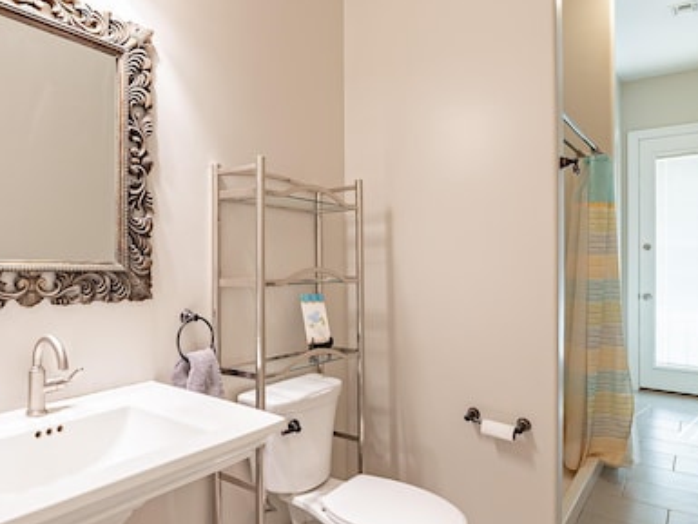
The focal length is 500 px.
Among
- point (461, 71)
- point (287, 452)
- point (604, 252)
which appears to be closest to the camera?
point (287, 452)

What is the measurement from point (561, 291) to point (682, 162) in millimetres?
3777

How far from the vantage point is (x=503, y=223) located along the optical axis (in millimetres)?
1978

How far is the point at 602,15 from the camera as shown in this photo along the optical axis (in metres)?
3.15

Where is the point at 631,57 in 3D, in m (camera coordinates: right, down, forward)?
(2.36, -1.74, 4.57)

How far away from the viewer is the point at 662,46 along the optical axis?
4.36 m

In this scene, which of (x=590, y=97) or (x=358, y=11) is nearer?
(x=358, y=11)

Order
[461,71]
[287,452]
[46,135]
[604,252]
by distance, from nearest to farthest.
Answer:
[46,135] < [287,452] < [461,71] < [604,252]

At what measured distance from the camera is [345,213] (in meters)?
2.35

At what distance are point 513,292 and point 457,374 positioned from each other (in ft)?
1.31

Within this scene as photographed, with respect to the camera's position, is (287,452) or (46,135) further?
(287,452)

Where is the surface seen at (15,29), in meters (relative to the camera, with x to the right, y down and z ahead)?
(-0.84, -0.59, 1.17)

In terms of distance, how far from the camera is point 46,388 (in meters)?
1.13

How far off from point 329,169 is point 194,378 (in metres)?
1.17

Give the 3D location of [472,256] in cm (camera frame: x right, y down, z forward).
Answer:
(47, -2, 205)

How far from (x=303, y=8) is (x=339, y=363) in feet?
5.16

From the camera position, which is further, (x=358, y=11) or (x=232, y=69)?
(x=358, y=11)

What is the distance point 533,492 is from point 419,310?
2.55ft

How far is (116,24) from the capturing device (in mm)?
1390

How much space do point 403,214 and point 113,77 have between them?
1.27 meters

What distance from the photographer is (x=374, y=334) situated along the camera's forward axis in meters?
2.29

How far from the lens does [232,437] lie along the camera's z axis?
3.40 ft

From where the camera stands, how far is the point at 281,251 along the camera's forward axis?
2010 mm
